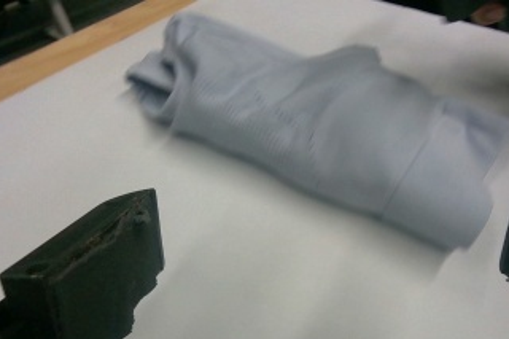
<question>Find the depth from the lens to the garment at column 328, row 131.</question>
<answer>approximately 24.2 cm</answer>
